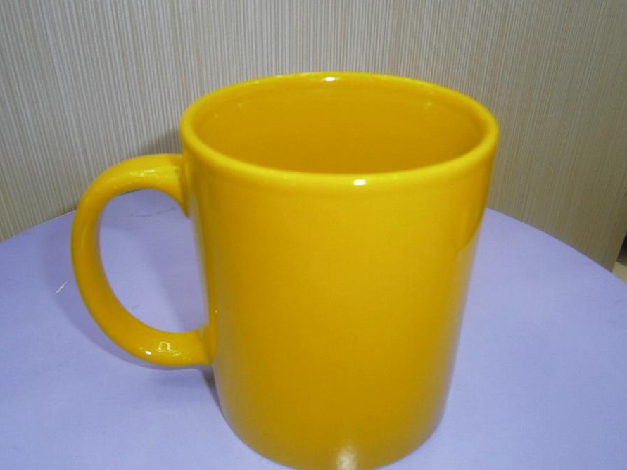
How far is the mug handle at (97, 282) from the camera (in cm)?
16.1
